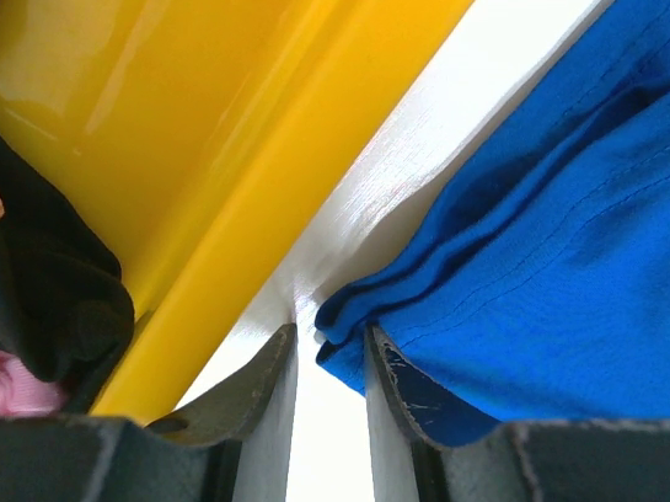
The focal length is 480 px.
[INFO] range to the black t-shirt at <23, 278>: 91 mm
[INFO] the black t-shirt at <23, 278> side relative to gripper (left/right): Left
